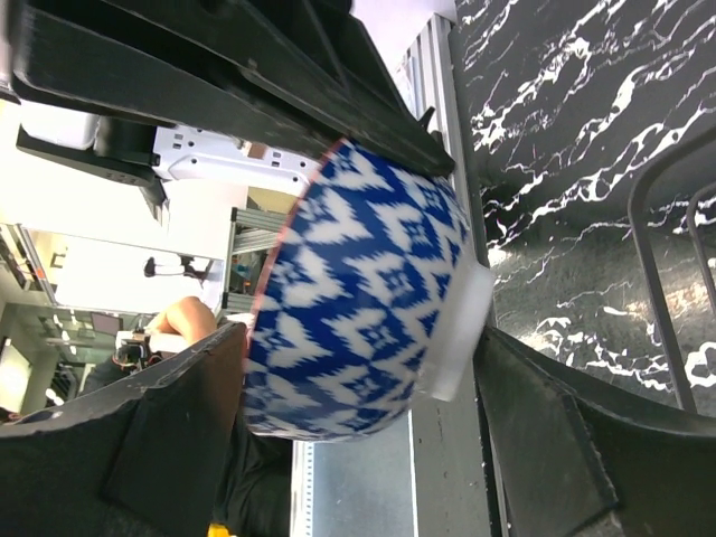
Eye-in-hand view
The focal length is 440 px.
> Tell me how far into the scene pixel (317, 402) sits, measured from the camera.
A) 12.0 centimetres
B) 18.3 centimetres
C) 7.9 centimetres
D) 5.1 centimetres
A
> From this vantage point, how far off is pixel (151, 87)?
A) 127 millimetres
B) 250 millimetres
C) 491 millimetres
A
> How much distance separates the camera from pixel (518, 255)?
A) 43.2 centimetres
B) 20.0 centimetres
A
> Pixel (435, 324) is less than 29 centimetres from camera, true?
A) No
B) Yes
B
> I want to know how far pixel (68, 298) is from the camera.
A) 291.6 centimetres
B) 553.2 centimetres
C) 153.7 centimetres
A
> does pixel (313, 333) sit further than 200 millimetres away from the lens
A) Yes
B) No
B
